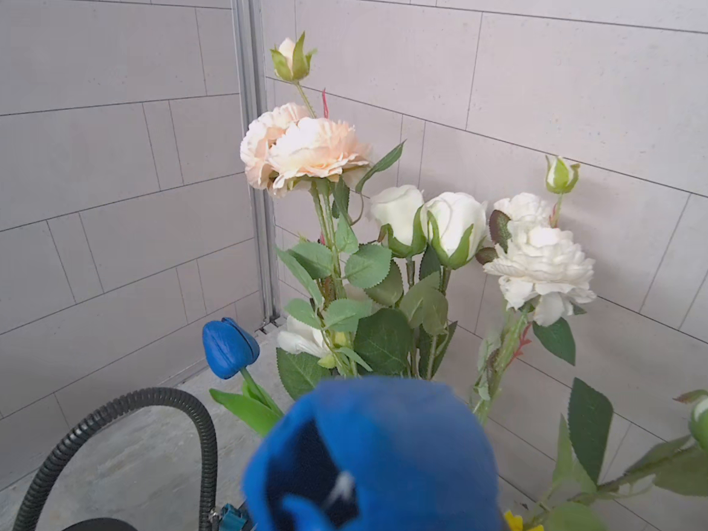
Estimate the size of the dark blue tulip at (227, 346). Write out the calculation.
Actual span ≈ 4.0 cm
Edge pixels: (211, 321), (242, 369)
Span in the image = √((242 − 211)² + (369 − 321)²) = 57 px
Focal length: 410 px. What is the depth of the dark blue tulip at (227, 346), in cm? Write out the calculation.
Distance = focal length × actual span / span in the image = 410 × 4.0 / 57 = 28.8 cm
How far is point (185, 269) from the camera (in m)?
0.739
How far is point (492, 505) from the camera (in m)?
0.072
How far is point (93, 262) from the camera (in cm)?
61.7
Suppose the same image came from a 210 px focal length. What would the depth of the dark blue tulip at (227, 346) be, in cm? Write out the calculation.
Distance = focal length × actual span / span in the image = 210 × 4.0 / 57 = 14.7 cm
